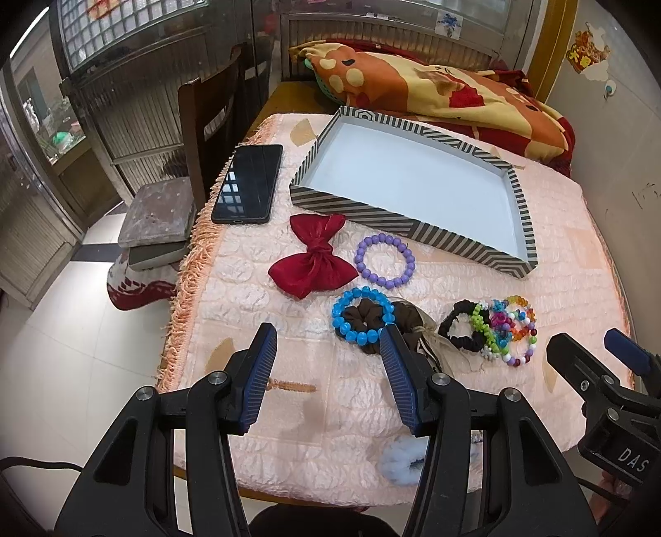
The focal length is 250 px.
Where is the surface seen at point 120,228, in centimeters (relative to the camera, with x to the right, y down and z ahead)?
(-139.1, -27.9, 127.5)

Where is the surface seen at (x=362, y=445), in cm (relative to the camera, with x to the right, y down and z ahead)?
(3.0, 15.2, 18.2)

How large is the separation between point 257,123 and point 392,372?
495mm

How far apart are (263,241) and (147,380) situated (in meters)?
1.115

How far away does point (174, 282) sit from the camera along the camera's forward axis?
70.8 centimetres

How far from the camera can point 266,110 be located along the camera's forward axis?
1.505 feet

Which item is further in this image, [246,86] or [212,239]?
[246,86]

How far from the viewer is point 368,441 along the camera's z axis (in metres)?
0.184

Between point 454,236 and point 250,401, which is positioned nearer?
point 250,401

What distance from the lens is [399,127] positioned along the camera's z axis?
0.376m

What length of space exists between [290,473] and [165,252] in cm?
68.5

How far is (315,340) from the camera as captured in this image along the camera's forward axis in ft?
0.752

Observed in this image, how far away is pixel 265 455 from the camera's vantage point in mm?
171

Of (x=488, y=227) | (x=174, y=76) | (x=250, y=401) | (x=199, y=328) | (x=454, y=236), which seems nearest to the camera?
(x=250, y=401)

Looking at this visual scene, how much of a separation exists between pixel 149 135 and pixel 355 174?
0.882m

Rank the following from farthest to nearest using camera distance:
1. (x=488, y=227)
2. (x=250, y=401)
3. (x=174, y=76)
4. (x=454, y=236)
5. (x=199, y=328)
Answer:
(x=174, y=76), (x=488, y=227), (x=454, y=236), (x=199, y=328), (x=250, y=401)

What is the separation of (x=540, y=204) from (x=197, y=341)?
60.0 centimetres

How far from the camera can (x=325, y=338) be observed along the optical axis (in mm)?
231

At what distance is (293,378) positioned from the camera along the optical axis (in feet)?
0.686

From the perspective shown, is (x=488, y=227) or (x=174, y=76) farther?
(x=174, y=76)

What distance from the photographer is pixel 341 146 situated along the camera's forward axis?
37.3 cm

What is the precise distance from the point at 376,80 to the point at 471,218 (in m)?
0.281

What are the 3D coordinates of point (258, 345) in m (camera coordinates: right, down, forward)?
(-0.028, 0.031, 0.099)
